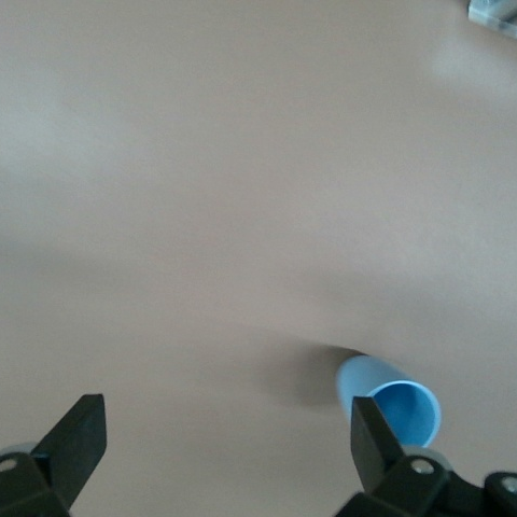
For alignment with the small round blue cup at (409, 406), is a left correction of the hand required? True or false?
false
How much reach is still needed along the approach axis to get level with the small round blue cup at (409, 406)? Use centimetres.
23.7 cm
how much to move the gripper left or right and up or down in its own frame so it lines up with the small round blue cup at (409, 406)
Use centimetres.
16.3 cm right and 10.0 cm down
